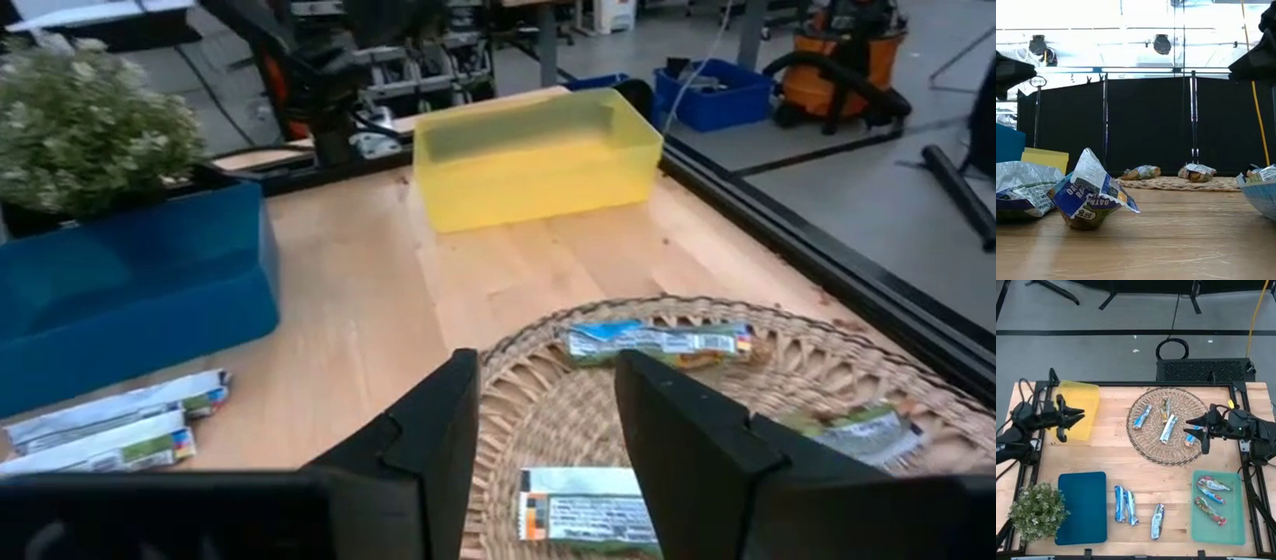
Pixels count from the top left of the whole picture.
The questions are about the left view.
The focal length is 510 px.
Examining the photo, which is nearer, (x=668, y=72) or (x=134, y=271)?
(x=134, y=271)

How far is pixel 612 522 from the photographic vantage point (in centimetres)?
24.1

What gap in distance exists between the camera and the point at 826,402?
0.301 meters

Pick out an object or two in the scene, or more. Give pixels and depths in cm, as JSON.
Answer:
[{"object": "bars", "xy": [654, 339], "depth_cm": 33.2}]

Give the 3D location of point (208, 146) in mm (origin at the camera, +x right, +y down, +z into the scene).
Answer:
(-308, -142, 525)

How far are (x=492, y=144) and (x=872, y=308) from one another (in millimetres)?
451

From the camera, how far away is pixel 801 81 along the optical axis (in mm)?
2434

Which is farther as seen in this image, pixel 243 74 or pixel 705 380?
pixel 243 74

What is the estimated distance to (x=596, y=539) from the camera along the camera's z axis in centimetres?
23.9

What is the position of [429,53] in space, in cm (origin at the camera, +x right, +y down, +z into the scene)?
(-31.1, -98.7, 216.7)

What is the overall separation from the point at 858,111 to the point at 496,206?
2.680 metres

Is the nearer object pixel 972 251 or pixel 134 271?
pixel 134 271

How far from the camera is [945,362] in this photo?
1.044ft

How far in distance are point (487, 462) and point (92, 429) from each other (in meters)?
0.278

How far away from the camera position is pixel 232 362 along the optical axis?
0.410 m

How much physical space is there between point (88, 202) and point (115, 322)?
16.4 centimetres

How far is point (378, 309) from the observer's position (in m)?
0.440

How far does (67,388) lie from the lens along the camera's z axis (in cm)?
38.9
